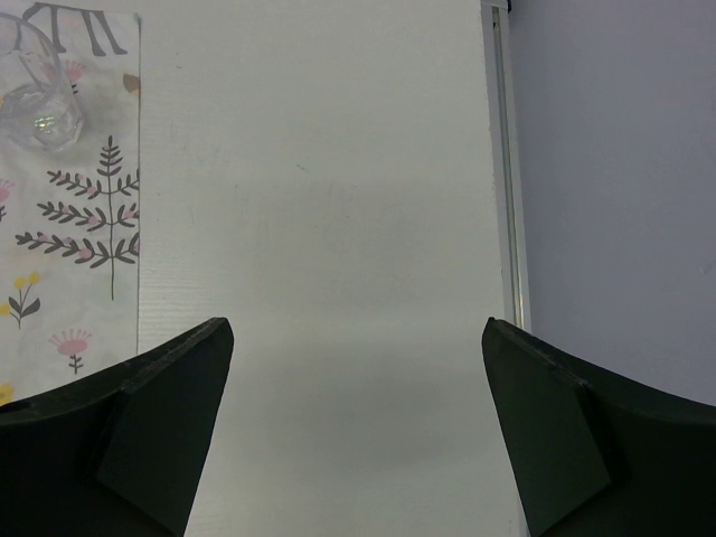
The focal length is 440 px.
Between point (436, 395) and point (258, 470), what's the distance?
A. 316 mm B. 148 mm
B. 148 mm
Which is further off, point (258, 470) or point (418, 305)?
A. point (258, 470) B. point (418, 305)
B. point (418, 305)
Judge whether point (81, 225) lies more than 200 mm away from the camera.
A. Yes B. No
A. Yes
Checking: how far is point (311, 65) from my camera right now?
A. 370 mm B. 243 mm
A. 370 mm
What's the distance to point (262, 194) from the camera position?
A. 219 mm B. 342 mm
B. 342 mm
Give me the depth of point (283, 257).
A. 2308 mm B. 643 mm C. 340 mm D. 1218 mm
C. 340 mm
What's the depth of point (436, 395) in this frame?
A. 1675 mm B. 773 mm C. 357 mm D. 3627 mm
C. 357 mm
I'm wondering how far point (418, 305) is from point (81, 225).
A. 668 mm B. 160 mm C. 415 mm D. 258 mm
D. 258 mm
